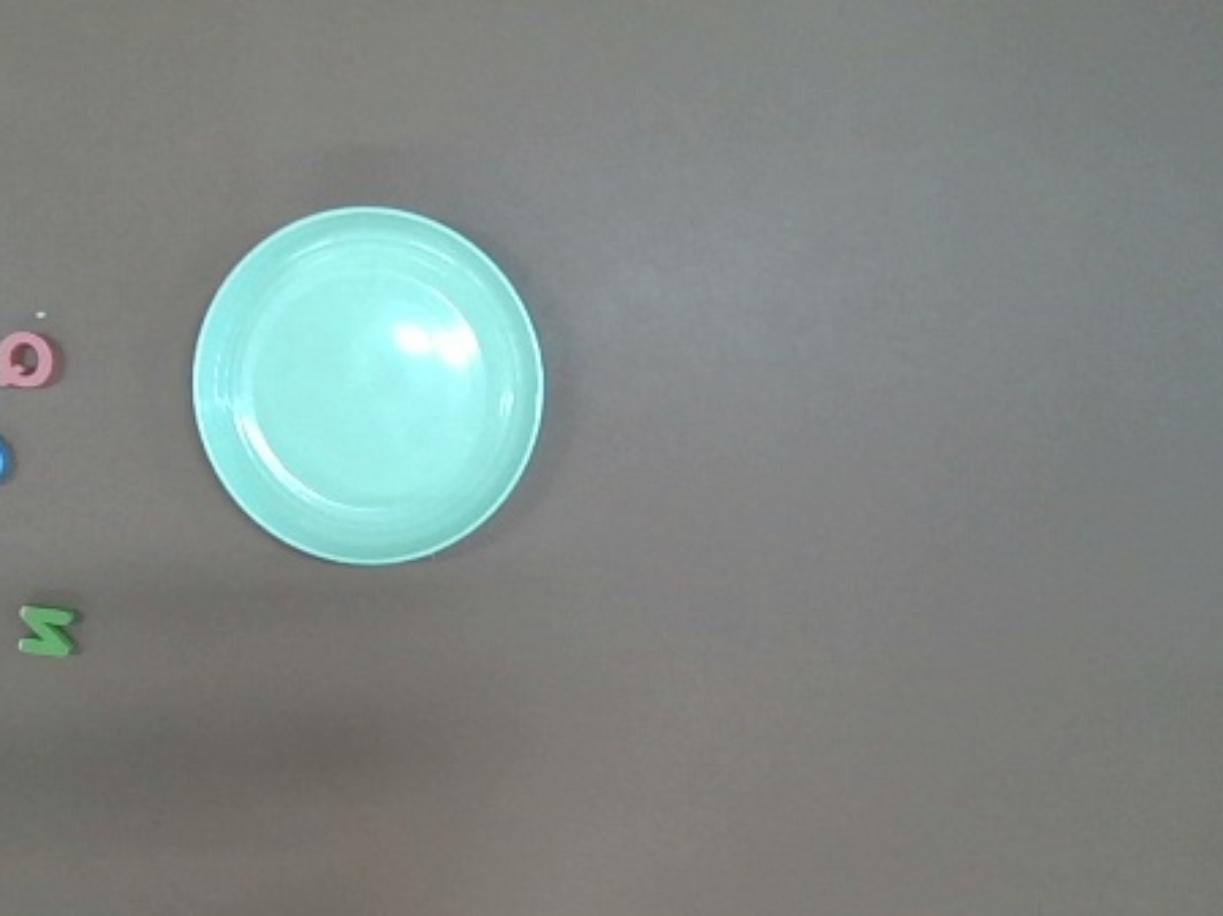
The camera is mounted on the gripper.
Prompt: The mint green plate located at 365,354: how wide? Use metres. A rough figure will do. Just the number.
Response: 0.20

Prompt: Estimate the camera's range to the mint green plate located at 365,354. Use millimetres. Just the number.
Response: 612

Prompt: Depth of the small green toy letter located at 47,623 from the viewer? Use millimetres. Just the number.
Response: 647

